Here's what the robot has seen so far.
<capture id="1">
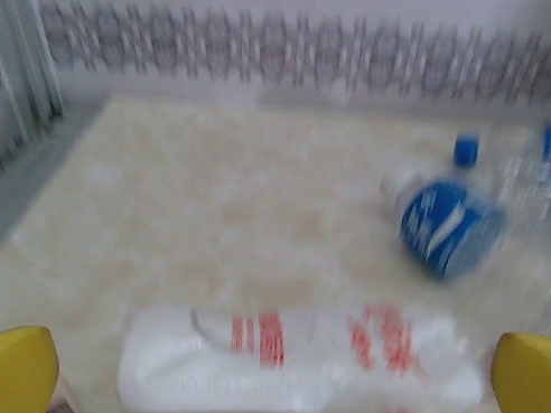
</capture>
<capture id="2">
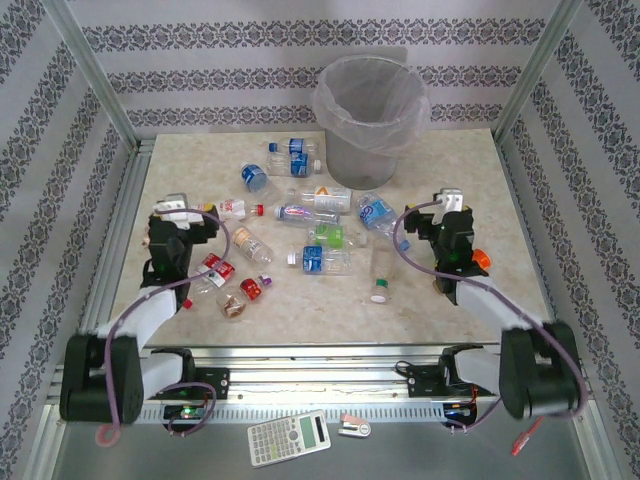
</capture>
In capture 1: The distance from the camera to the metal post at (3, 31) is 44 cm.
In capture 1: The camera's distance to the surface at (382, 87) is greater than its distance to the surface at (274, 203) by 10 cm.
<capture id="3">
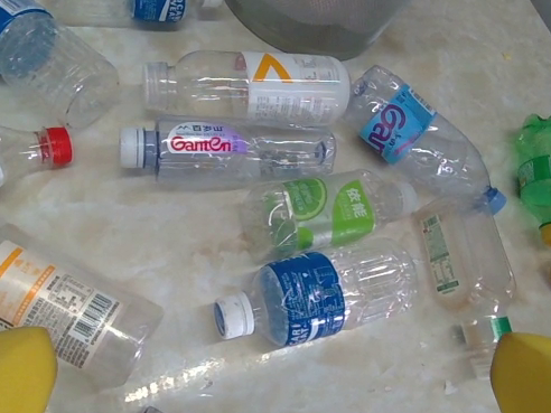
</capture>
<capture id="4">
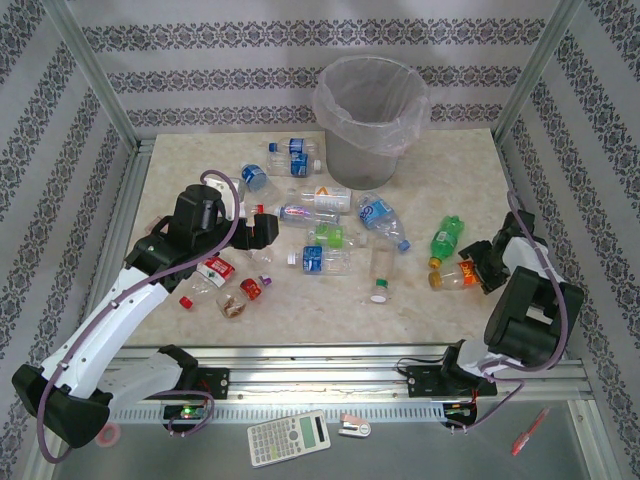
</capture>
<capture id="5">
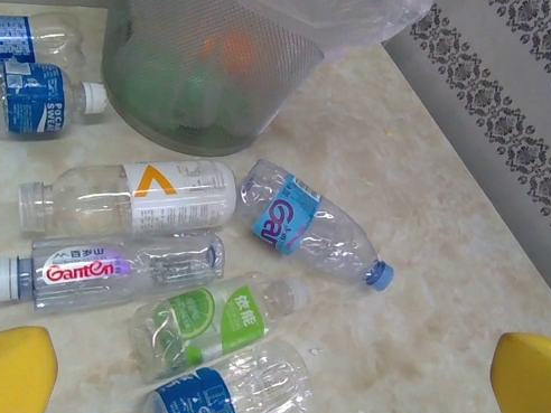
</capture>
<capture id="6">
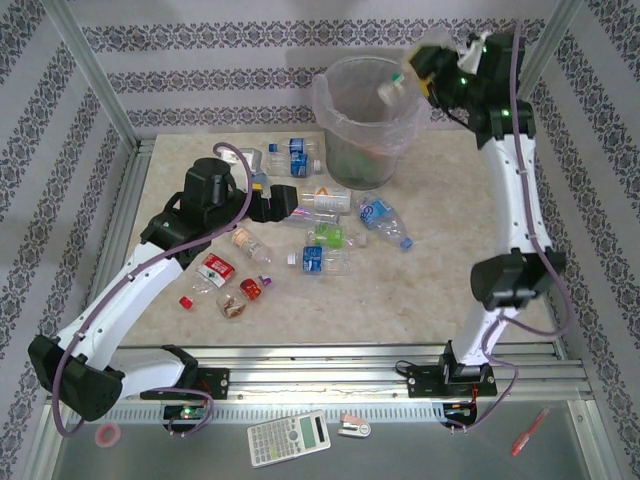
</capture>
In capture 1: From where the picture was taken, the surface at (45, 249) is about 34 cm away.
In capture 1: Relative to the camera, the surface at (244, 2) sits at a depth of 44 cm.
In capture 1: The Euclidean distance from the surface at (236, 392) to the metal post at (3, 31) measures 44 cm.
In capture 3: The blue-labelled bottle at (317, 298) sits 32 cm from the camera.
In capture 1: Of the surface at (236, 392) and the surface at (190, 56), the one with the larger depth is the surface at (190, 56).
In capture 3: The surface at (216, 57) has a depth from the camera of 37 cm.
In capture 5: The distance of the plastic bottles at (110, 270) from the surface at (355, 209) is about 33 cm.
